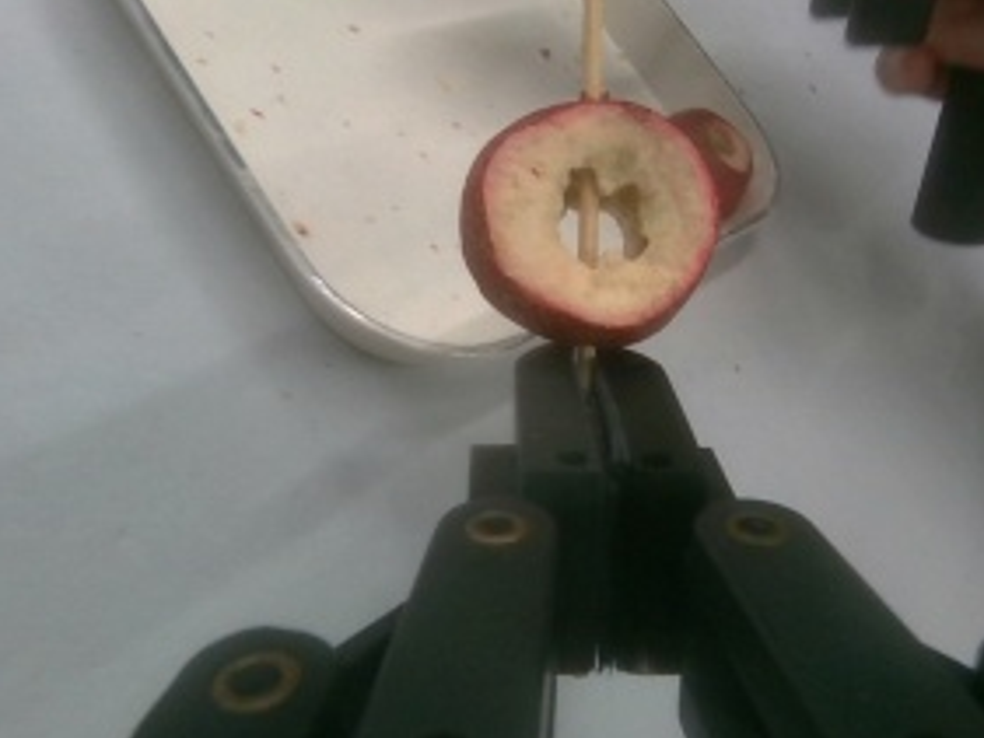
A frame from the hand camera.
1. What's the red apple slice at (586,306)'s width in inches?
1.1
